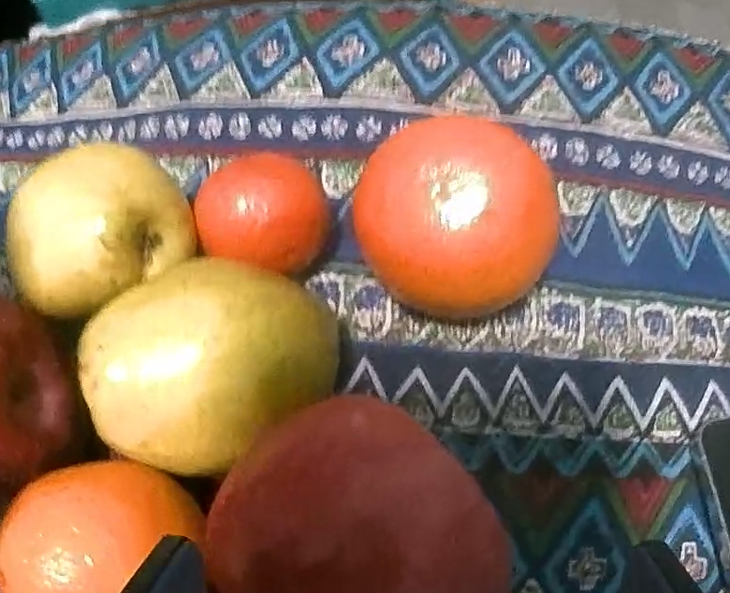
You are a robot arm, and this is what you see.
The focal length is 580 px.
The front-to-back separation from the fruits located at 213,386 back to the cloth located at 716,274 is 6 cm.
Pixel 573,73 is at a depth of 23 cm.
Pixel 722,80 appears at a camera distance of 23 cm.
